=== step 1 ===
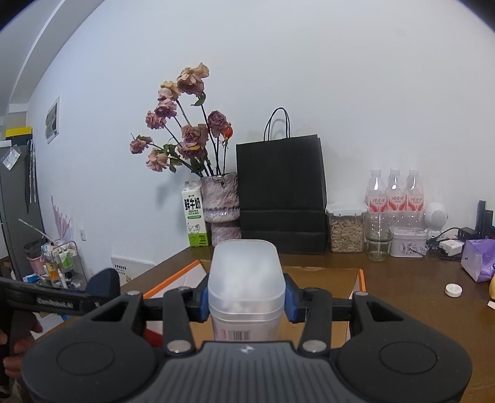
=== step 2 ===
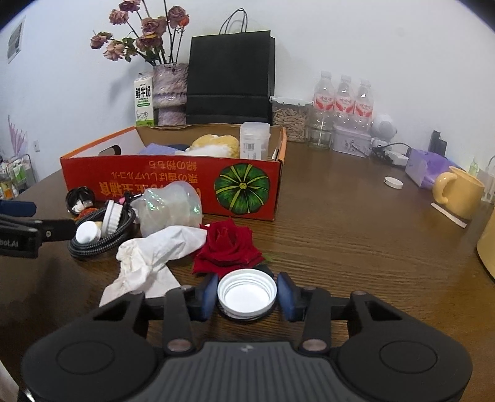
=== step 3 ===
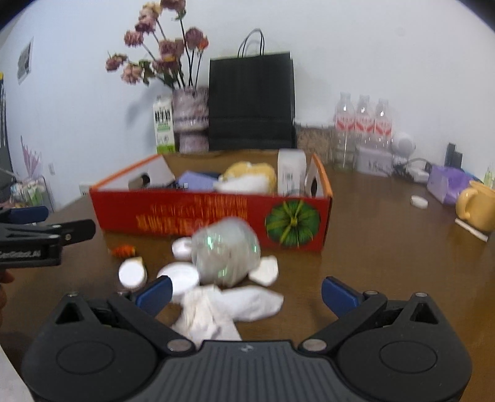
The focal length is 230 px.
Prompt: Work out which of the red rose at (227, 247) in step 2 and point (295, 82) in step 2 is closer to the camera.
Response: the red rose at (227, 247) in step 2

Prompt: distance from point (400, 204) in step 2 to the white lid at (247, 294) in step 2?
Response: 326 mm

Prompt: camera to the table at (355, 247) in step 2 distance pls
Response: 232 mm

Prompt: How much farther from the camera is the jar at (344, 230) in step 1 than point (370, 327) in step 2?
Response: 537 mm

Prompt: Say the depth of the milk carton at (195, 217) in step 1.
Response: 809 mm

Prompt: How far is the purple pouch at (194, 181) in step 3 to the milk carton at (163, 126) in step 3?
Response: 478 mm

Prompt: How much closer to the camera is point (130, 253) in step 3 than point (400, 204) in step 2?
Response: 71 mm

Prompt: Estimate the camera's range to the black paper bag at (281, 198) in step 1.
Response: 652 mm

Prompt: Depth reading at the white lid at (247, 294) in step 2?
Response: 149 mm

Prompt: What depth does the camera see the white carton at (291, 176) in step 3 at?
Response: 338 mm

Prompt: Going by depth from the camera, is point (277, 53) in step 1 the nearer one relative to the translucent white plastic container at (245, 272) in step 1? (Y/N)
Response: N

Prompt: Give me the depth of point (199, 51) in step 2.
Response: 546 mm

